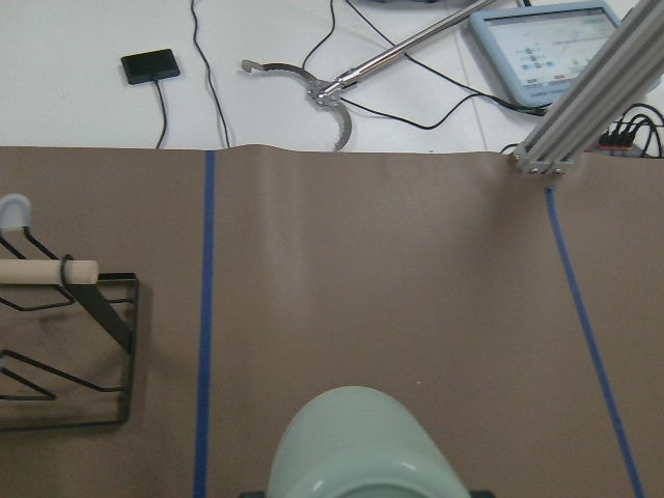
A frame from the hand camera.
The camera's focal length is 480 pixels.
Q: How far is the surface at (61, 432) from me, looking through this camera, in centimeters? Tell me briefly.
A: Looking through the camera, the surface at (61, 432) is about 38.8 cm away.
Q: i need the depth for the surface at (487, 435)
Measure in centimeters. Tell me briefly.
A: The camera is separated from the surface at (487, 435) by 46.5 cm.
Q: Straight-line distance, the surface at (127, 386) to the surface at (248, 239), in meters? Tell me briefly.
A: The surface at (127, 386) and the surface at (248, 239) are 0.179 m apart.
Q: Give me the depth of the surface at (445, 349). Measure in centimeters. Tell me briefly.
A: Relative to the camera, the surface at (445, 349) sits at a depth of 49.4 cm.
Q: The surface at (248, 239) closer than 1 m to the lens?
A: Yes.
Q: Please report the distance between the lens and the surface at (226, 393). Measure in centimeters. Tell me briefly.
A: Looking through the camera, the surface at (226, 393) is about 42.9 cm away.
